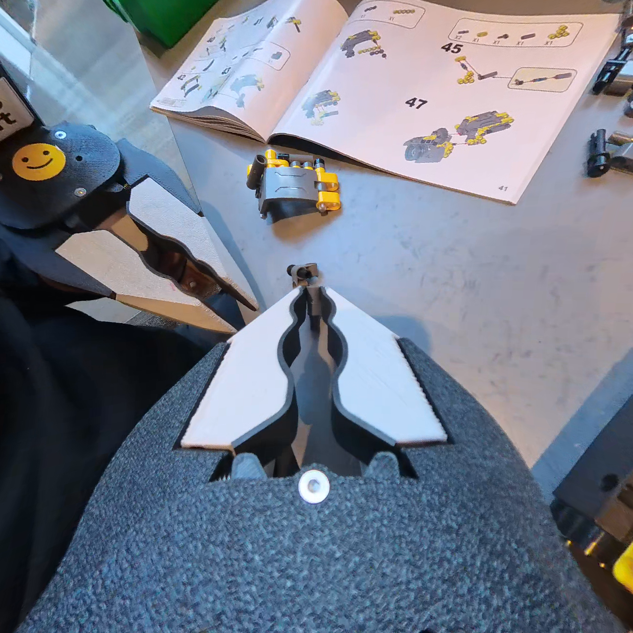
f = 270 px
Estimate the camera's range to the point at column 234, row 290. 151 millimetres
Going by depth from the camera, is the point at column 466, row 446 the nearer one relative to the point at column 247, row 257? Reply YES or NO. YES
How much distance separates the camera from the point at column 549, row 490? 102 millimetres
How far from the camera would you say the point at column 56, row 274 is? 137 millimetres
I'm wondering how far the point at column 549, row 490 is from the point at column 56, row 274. 244 millimetres
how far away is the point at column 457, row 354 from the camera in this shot 126 millimetres
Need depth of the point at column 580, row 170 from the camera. 131 millimetres
